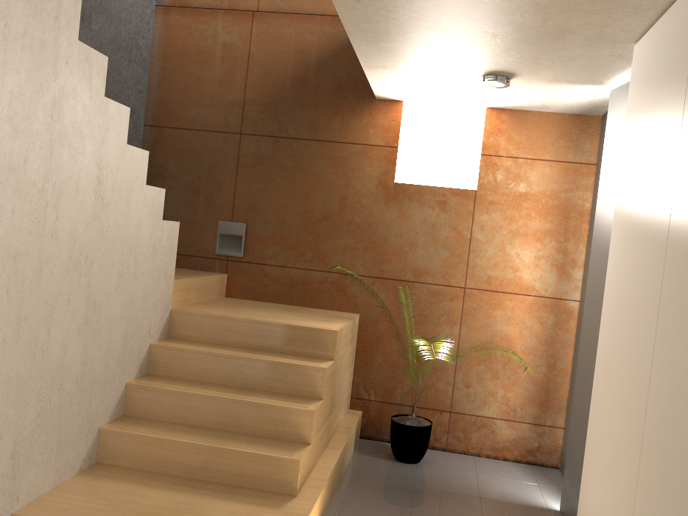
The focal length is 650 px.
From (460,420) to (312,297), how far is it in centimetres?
141

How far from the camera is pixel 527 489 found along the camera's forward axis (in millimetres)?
4181

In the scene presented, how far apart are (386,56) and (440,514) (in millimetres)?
2596

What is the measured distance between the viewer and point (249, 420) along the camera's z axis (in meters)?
3.45

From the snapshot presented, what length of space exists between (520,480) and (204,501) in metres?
2.29

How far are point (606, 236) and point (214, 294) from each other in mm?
2699

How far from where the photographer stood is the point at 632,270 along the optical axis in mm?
2656

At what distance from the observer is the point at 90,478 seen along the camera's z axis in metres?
3.11

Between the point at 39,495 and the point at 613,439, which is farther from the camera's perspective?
the point at 39,495

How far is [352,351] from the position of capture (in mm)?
4690

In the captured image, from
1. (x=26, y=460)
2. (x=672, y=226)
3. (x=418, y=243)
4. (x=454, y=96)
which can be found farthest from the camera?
(x=418, y=243)

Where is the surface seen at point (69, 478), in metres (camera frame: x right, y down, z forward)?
(-1.30, 1.04, 3.09)

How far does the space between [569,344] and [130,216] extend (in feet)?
10.2

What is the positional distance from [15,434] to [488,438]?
3225mm

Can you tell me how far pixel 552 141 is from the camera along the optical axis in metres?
4.64

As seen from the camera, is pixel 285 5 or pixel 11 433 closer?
pixel 11 433

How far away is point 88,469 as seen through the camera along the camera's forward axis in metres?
3.21

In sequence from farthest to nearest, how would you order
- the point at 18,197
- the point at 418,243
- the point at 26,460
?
the point at 418,243, the point at 26,460, the point at 18,197

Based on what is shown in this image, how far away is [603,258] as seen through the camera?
3642mm

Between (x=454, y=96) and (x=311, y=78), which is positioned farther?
(x=311, y=78)

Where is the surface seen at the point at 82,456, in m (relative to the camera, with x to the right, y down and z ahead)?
(-1.27, 0.97, 3.18)

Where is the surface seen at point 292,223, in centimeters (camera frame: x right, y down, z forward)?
(-39, -26, 494)

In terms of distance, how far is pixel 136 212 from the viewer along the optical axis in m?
3.45
